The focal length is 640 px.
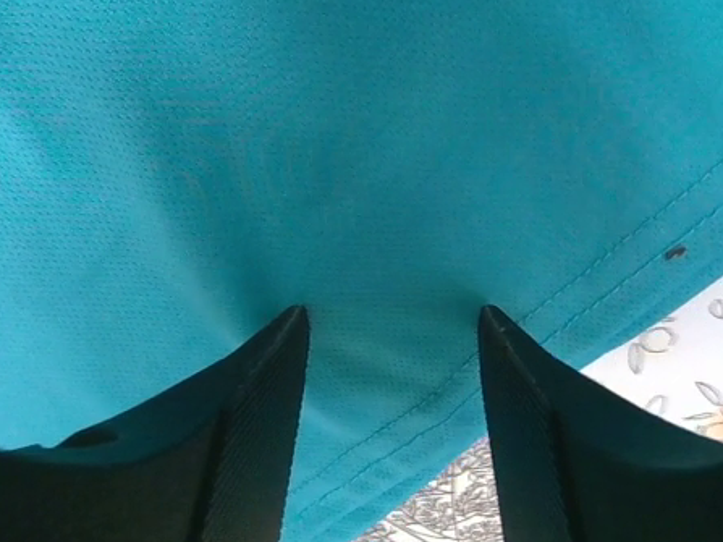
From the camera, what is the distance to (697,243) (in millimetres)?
137

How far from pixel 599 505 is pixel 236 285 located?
0.342ft

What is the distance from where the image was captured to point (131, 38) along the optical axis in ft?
0.389

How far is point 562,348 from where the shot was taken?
0.154m

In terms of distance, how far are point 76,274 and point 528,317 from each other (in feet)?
0.347

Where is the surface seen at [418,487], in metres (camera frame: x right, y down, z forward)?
(0.017, 0.063, 0.186)

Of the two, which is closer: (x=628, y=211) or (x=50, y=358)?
(x=628, y=211)

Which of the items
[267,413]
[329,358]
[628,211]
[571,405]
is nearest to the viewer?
[571,405]

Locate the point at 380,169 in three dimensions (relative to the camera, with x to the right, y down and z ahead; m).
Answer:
(0.004, -0.021, 0.131)

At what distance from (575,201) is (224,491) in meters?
0.091

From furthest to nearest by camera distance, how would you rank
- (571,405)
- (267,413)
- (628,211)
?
(628,211) → (267,413) → (571,405)

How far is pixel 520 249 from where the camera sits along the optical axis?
0.141 m

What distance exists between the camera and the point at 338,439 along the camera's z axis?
176 millimetres

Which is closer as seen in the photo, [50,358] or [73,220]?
[73,220]

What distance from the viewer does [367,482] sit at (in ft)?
0.607

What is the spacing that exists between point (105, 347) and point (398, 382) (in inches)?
2.91

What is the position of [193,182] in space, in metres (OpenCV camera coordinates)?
(-0.035, -0.019, 0.135)

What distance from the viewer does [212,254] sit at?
145mm

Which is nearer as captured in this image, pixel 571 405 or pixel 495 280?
pixel 571 405

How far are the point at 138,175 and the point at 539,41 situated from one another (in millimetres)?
85

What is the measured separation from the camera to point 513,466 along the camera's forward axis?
0.349 ft

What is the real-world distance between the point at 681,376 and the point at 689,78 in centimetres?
8.0

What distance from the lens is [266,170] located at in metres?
0.133
